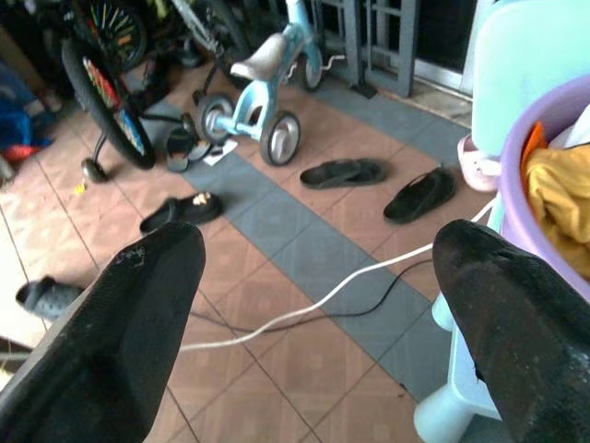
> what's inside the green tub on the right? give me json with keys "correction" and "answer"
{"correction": "the tub is purple, not green", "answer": "cloth items"}
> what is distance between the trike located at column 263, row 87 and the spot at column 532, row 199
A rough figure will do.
Approximately 1041 mm.
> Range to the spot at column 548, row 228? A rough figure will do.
About 307 mm from the camera.
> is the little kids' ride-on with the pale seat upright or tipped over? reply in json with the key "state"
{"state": "upright"}
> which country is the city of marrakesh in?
marrakesh is in morocco.
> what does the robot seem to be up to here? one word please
tidying
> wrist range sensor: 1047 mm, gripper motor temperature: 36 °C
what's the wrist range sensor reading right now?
the wrist range sensor reads 1047 mm.
